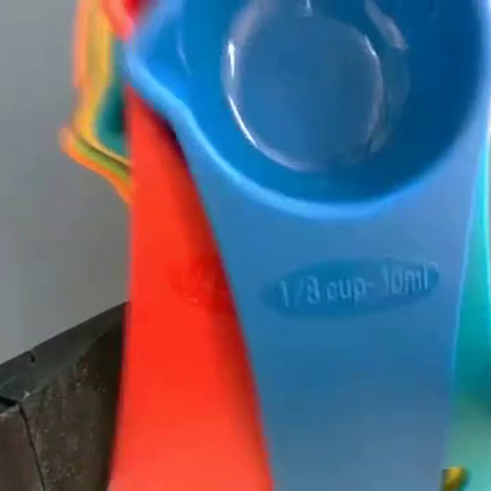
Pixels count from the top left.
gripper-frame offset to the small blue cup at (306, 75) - 0.2 inches left, 2.2 inches up and 0.3 inches back
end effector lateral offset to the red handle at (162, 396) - 1.3 inches left
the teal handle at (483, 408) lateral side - right
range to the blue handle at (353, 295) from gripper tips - 1.3 inches
